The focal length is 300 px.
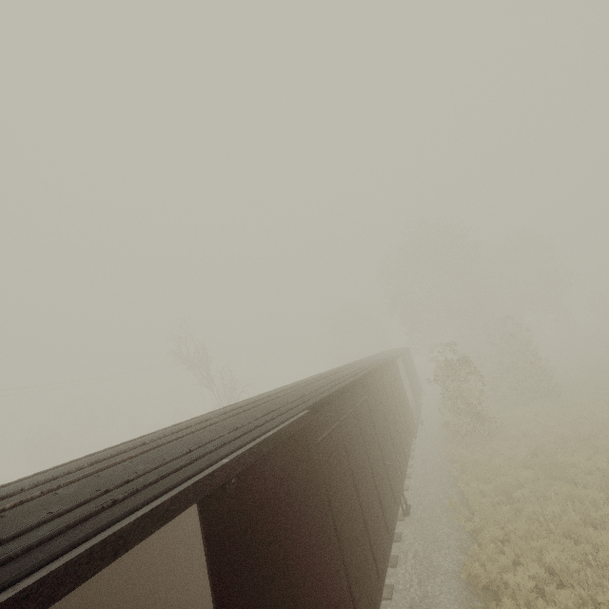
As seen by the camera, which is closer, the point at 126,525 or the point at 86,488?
the point at 126,525

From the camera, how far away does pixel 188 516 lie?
627cm

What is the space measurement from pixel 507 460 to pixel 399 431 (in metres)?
5.65

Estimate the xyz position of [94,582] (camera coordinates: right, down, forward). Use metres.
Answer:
(-3.13, 4.15, 4.54)

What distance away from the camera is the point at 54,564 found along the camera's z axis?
1620 millimetres

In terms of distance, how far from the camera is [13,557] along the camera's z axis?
1680 millimetres

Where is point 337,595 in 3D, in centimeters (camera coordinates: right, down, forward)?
(45, 397, 416)

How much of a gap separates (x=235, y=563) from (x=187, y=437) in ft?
4.93

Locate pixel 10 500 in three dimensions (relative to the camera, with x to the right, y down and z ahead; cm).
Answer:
(-234, 157, 243)

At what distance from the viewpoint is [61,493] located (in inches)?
97.2

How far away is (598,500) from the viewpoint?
342 inches

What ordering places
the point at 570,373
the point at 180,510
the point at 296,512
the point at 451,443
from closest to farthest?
the point at 180,510 → the point at 296,512 → the point at 451,443 → the point at 570,373

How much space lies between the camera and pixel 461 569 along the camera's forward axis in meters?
7.48

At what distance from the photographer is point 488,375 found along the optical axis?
25.0 m

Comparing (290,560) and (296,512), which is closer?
(290,560)

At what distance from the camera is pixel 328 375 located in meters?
9.20

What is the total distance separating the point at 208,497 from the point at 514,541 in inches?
384

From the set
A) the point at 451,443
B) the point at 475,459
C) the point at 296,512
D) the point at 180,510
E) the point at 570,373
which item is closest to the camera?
the point at 180,510

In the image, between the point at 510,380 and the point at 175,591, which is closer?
the point at 175,591

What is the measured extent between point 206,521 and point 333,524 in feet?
9.41

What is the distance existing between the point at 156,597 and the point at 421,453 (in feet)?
42.8
